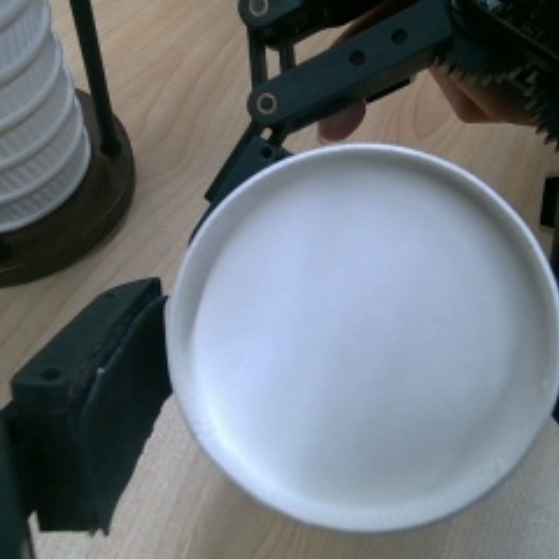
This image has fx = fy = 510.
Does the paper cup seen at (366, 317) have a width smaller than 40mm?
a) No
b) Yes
a
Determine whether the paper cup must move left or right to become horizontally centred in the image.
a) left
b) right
a
